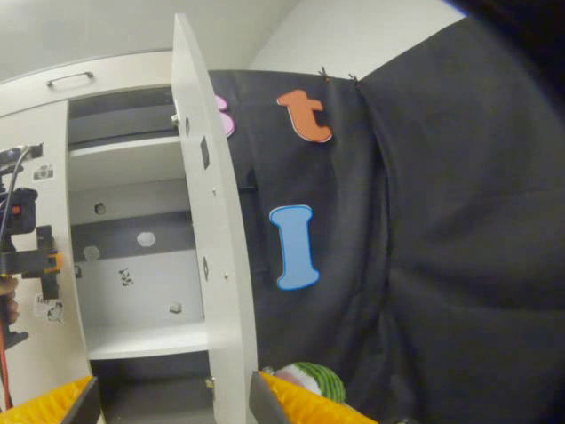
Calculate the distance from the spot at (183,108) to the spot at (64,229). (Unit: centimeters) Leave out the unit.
30.7
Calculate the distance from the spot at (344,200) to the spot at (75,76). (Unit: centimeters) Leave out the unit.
85.4
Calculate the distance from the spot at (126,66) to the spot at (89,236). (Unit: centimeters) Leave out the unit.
52.1
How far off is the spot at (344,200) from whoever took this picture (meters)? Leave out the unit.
0.942
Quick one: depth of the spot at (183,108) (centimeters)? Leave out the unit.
41.9
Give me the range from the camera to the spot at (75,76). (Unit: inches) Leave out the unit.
17.9
